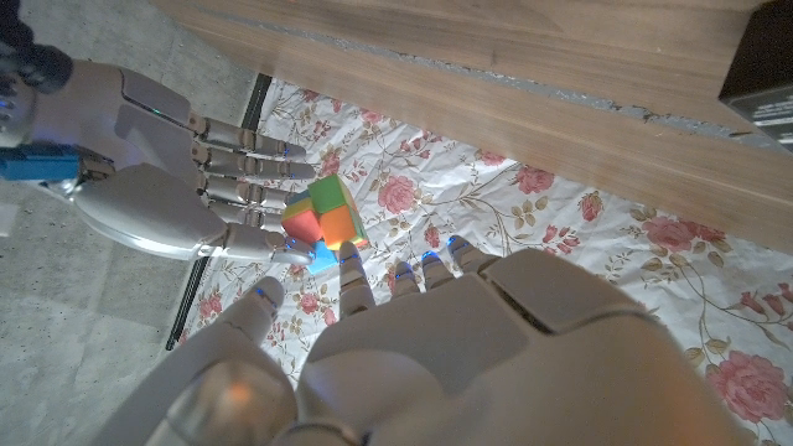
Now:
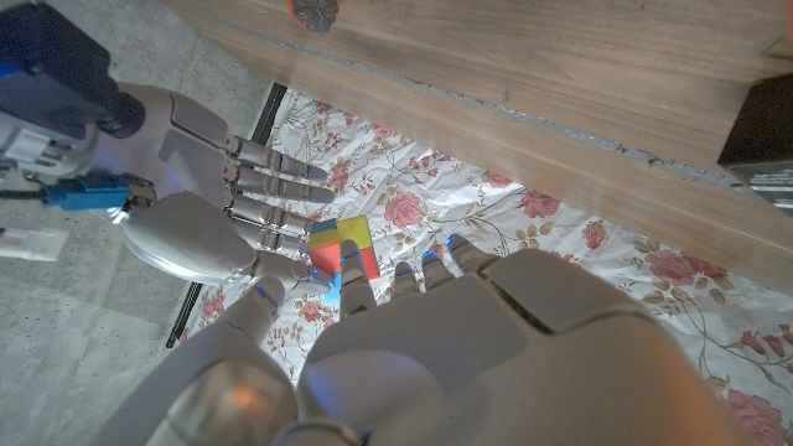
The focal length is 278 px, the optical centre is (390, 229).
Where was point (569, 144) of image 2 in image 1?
[561, 107]
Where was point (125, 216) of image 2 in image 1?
[79, 189]
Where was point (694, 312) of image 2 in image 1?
[693, 277]
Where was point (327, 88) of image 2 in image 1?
[312, 73]
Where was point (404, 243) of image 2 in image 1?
[399, 228]
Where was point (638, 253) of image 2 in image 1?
[635, 221]
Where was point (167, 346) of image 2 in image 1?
[167, 348]
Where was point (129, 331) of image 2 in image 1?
[126, 335]
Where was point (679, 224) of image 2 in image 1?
[676, 187]
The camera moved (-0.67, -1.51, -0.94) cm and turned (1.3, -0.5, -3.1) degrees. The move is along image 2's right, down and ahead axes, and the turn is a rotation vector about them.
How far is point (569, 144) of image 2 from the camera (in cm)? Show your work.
Same point in image 1: (561, 107)
Lens distortion: small, but non-square pixels can throw off triangulation
Depth by eye: about 29.4 cm
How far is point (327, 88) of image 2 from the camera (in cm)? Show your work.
Same point in image 1: (312, 73)
Lens distortion: small, but non-square pixels can throw off triangulation
Depth by eye: about 57.5 cm
